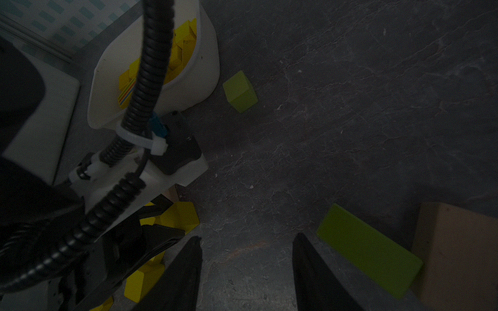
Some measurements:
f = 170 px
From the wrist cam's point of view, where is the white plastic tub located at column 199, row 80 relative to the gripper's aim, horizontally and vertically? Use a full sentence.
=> To face the white plastic tub located at column 199, row 80 head-on, the hand should translate 0.061 m left and 0.062 m up.
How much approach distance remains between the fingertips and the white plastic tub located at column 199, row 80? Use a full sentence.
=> Moving straight along its axis, the tool tip reaches the level of the white plastic tub located at column 199, row 80 after 0.181 m.
